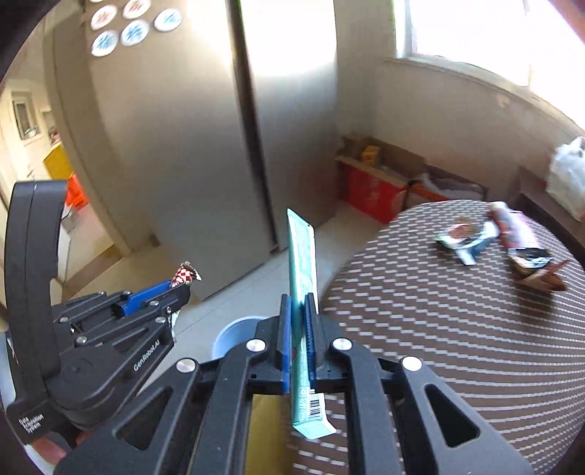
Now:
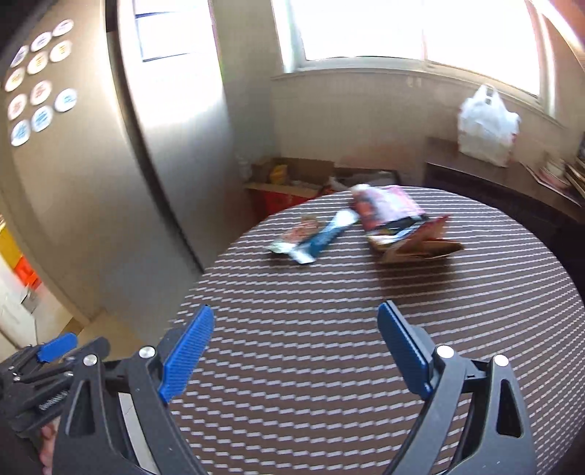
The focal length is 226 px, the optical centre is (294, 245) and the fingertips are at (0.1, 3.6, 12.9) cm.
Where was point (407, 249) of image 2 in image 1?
[543, 278]
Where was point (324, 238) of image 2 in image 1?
[480, 245]
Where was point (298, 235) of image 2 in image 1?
[458, 234]
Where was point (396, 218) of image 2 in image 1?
[529, 246]
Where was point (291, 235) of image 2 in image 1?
[453, 232]
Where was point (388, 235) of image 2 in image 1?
[525, 259]
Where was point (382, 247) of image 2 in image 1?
[525, 270]
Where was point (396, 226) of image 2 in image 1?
[530, 253]
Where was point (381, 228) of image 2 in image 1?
[520, 251]
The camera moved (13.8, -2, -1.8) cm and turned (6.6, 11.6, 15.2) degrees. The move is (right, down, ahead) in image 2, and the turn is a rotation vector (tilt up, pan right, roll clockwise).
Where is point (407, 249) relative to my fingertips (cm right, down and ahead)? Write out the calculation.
Same point in image 1: (543, 278)
Lens distortion: too large to triangulate
Depth by eye ≈ 19.7 cm
Right of the camera ≈ 10.8 cm
Down from the camera ≈ 0.3 cm
Offset = (right, down, depth) − fingertips = (10.8, 0.3, 19.7) − (0.1, 3.6, 12.9) = (10.7, -3.3, 6.8) cm
Between the fingers? no
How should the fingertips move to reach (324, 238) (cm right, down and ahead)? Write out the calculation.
Same point in image 1: (480, 245)
Lens distortion: too large to triangulate
Depth by eye ≈ 26.1 cm
Right of the camera = (x − centre x) × depth ÷ focal length = (324 − 294) × 26.1 ÷ 226 = 3.5 cm
Down from the camera = (y − centre y) × depth ÷ focal length = (238 − 245) × 26.1 ÷ 226 = -0.8 cm
Offset = (right, down, depth) − fingertips = (3.5, -0.8, 26.1) − (0.1, 3.6, 12.9) = (3.4, -4.4, 13.2) cm
Between the fingers? no
